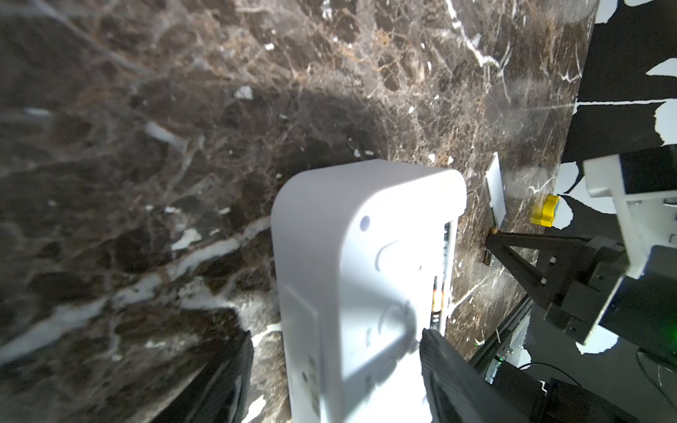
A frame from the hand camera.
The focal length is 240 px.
Align with the gold-tipped battery at [489, 252]: left or right? Return JSON.
=> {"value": "right"}
Quick one: fingertip distance to the white battery cover at [496, 191] (inches)? Return JSON.
=> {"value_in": 9.9}
Along the approach direction, how far must the gripper still advance to reach the gold-tipped battery at [489, 252] (inches)? Return JSON.
=> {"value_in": 6.7}
